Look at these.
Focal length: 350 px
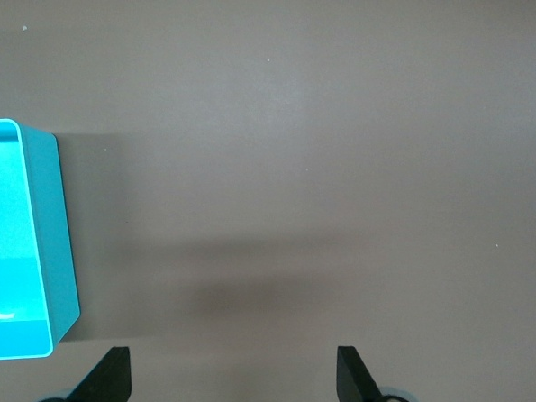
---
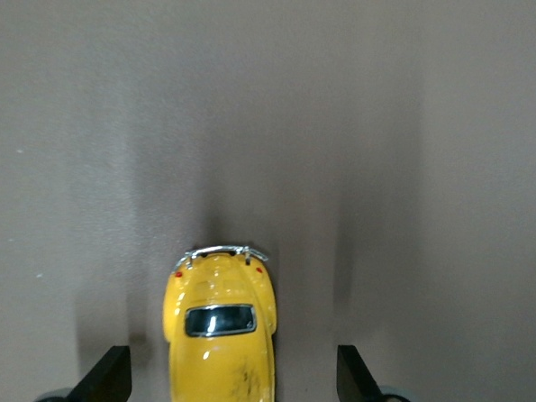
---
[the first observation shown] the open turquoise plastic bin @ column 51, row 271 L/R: Left
